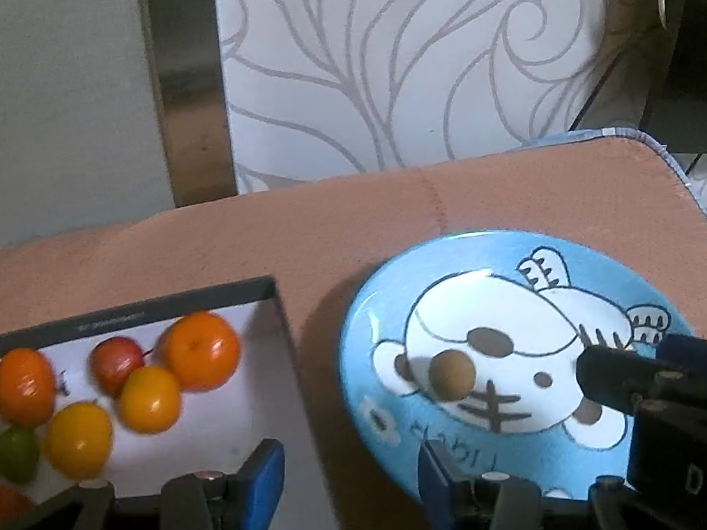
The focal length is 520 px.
Reading the picture like a line of English text, which of the small brown round fruit at (450, 374) or the large orange mandarin at (200, 349) would you reach first?
the large orange mandarin
If you traced a finger across the picture starting from its right side, would it hit the small brown round fruit at (450, 374) after the large orange mandarin at (200, 349)?
no
